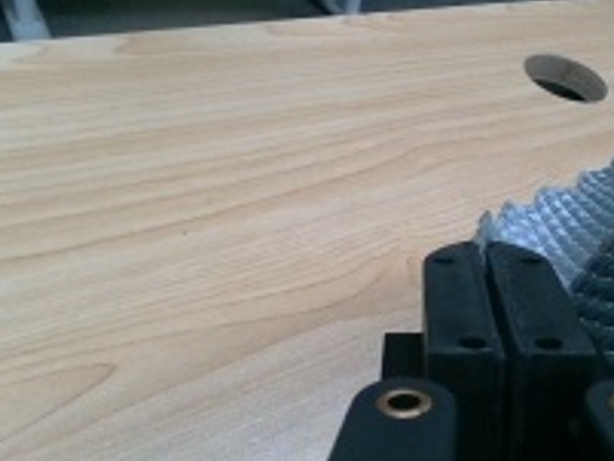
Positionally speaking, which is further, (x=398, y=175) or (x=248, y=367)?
(x=398, y=175)

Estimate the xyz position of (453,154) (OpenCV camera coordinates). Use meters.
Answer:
(0.066, -0.034, 0.291)

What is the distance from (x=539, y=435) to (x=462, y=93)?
27.9 cm

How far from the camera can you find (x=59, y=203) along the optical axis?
0.786ft

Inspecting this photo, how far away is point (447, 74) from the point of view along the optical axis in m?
0.343

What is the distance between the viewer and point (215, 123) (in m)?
0.284

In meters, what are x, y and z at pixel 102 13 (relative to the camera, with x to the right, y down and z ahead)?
(-0.440, -0.476, 1.574)

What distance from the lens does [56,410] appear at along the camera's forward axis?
0.183 meters

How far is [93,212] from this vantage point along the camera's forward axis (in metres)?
0.238

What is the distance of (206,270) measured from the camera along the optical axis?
22.5 cm

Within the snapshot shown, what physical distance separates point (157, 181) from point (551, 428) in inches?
7.91

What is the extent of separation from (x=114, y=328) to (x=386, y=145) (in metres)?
0.141

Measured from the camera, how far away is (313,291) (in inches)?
8.77

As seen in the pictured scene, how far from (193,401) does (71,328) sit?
0.140ft

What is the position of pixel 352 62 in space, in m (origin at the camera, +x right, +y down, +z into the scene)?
(0.024, -0.084, 0.336)

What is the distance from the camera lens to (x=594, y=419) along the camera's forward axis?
0.064m

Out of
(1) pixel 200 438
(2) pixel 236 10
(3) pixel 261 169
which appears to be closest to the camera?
(1) pixel 200 438

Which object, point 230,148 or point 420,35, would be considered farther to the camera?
point 420,35

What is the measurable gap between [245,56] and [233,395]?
0.186m

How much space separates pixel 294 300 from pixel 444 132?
0.128 m

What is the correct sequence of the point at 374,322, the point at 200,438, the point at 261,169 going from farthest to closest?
the point at 261,169, the point at 374,322, the point at 200,438

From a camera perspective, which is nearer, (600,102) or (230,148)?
(230,148)

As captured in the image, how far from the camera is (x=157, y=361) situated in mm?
197
